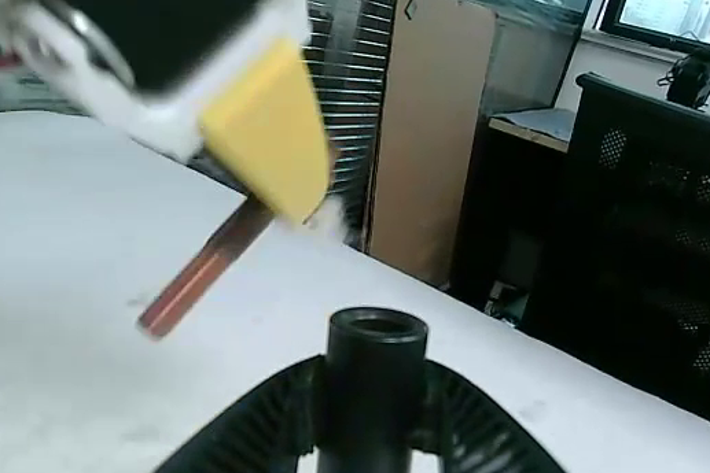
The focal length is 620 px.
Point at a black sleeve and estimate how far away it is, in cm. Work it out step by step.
Pixel: (372, 424)
Edges: (314, 407), (423, 415)
Size in the image = sqrt((423 - 314)^2 + (415 - 407)^2) = 109 px
Real size: about 2.1 cm
Distance from the camera = focal length * real size / size in the image = 620 * 2.1 / 109 = 11.9 cm
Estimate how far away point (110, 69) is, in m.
0.097
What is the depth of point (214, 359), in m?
0.345
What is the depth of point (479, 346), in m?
0.439
